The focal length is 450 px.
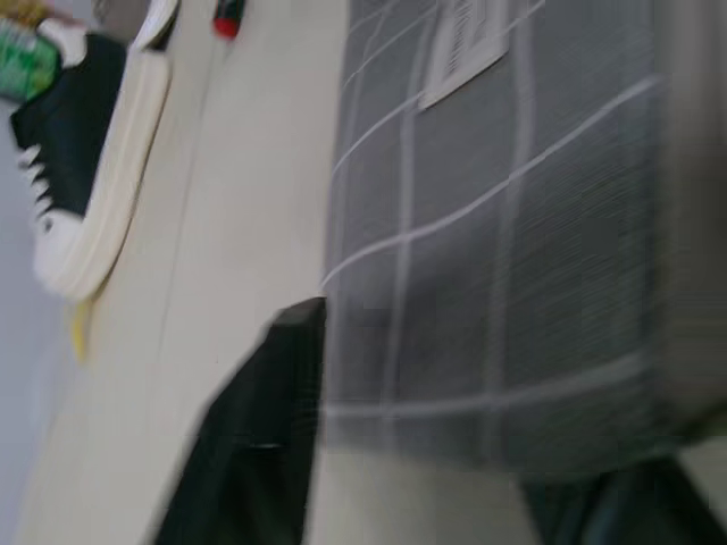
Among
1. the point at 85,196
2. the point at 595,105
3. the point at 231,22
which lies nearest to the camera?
the point at 595,105

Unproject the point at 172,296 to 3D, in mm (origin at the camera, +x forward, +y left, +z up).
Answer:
(311, 133, -16)

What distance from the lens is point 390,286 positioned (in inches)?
4.43

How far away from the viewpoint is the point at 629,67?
77mm

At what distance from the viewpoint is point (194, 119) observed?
0.374 m

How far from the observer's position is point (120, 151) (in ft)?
1.440

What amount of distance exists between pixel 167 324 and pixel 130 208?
20.3 cm

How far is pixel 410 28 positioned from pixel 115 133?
15.51 inches

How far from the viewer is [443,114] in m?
0.118

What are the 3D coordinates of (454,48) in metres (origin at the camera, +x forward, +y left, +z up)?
(0.121, -0.025, 0.062)

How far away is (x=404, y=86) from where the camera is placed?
0.137 meters

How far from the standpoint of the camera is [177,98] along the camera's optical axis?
0.433 metres

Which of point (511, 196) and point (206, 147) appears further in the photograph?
point (206, 147)

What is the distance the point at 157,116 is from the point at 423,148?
1.391ft

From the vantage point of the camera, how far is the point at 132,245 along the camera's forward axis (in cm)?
43.1

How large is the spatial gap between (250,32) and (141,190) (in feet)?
0.701

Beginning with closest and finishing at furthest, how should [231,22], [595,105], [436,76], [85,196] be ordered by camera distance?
[595,105], [436,76], [231,22], [85,196]

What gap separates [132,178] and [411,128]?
40.5cm

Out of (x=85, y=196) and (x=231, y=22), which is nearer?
(x=231, y=22)

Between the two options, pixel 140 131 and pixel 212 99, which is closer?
pixel 212 99

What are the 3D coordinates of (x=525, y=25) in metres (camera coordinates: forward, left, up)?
(0.101, -0.037, 0.057)

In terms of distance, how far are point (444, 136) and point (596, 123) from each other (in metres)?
0.043

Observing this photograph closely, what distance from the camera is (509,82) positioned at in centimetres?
10.0
